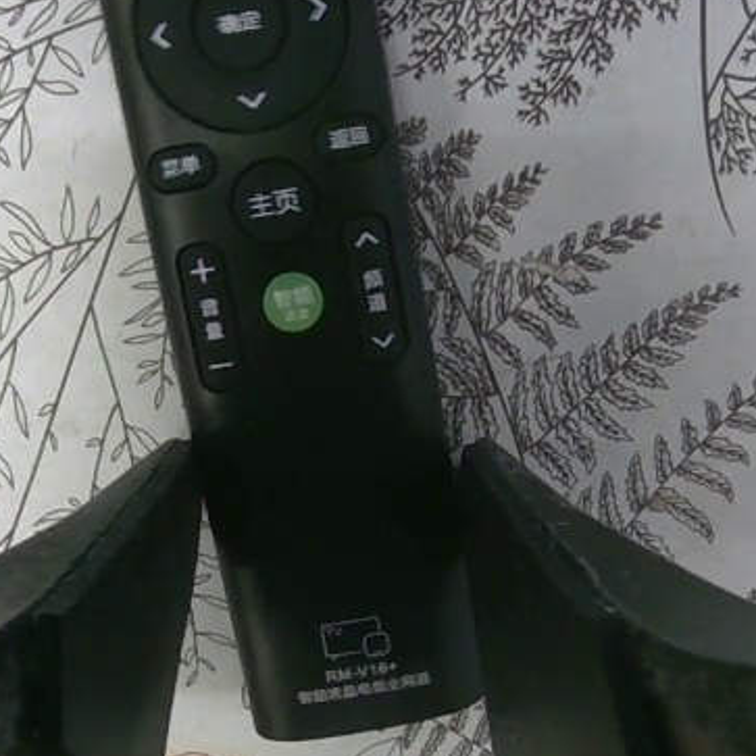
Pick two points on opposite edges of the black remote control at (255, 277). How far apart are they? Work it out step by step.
Physical size ≈ 3.7 cm
Opposite edges: (166, 294), (413, 248)
Size in the image = √((413 − 166)² + (294 − 248)²) = 251 px
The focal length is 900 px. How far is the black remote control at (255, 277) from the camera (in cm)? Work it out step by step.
Depth = focal length × physical size ÷ size in the image = 900 × 3.7 ÷ 251 = 13.3 cm
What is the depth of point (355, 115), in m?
0.129
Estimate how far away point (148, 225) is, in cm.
13.3
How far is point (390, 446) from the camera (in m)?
0.137
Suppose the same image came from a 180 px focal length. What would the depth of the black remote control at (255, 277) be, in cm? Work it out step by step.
Depth = focal length × physical size ÷ size in the image = 180 × 3.7 ÷ 251 = 2.7 cm
